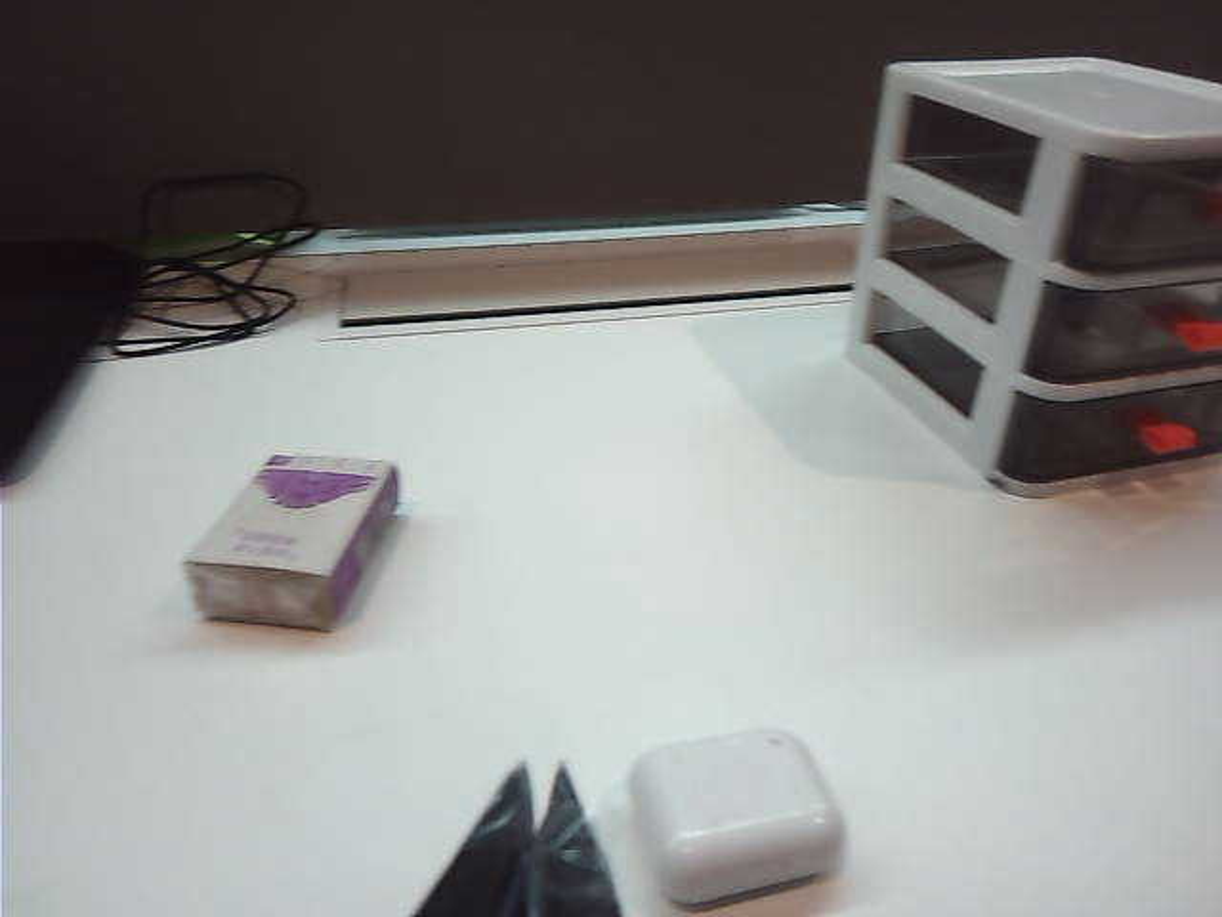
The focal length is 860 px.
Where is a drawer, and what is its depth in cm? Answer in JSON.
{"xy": [1142, 214], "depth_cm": 33.8}
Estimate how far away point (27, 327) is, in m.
0.497
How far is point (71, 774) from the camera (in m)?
0.267
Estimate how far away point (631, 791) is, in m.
0.250
